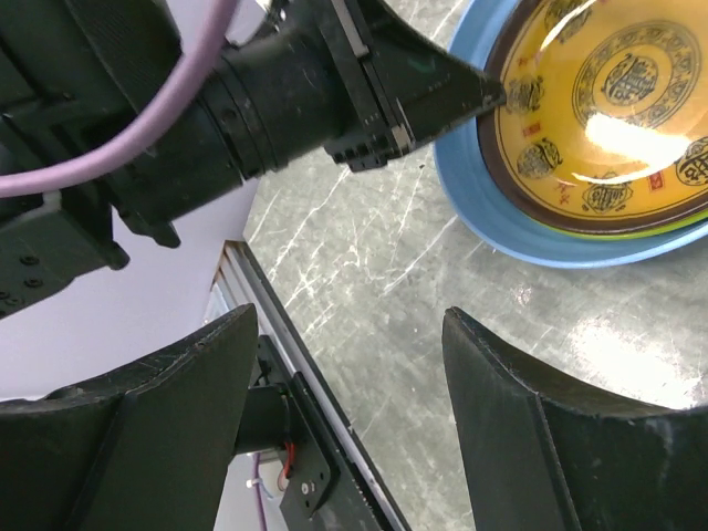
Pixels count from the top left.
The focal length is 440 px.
[INFO] the yellow plate near (620,100) distance from lens: 21 cm.
[INFO] distant one of the surface at (516,196), the surface at (85,365): The surface at (85,365).
[INFO] the blue plate near (531,227) z-depth: 25 cm.
[INFO] sensor-to-surface at (329,148) distance: 24 cm.
